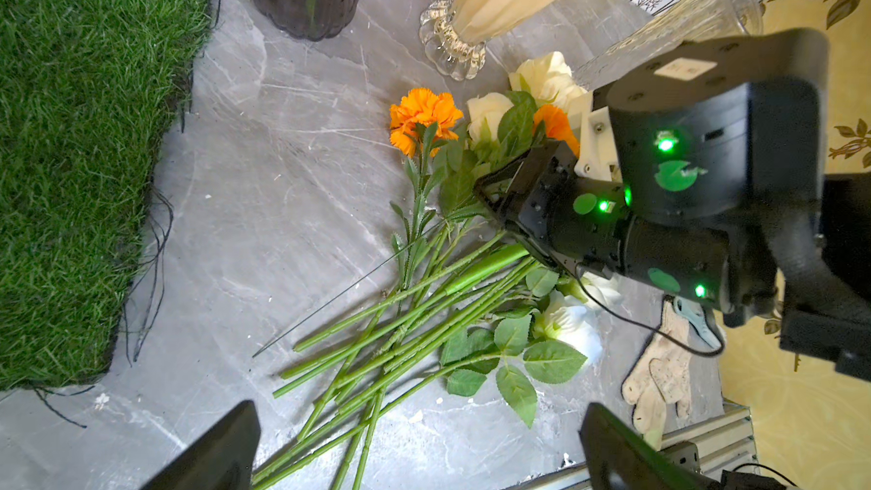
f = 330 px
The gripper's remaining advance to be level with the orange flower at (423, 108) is 0.270 metres.
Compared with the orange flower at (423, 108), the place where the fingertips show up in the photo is lower.
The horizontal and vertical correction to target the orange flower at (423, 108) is 0.009 metres right and 0.046 metres up.
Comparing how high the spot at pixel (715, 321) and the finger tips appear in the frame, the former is higher.
